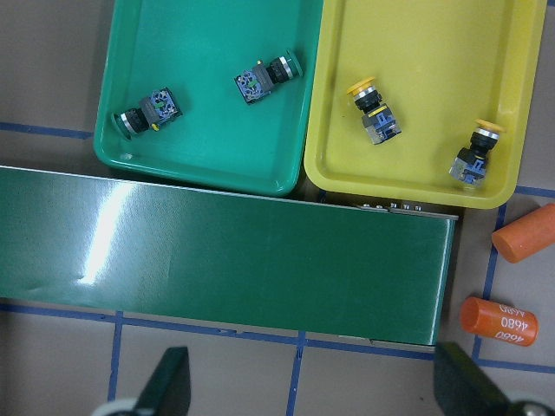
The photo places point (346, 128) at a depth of 52 centimeters.
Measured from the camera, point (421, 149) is 52 centimeters away.
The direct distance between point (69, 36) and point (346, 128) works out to 37 centimeters.
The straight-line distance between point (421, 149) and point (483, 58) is 14 centimeters.
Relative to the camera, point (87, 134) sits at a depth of 52 centimeters.
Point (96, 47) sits 51 centimeters from the camera.
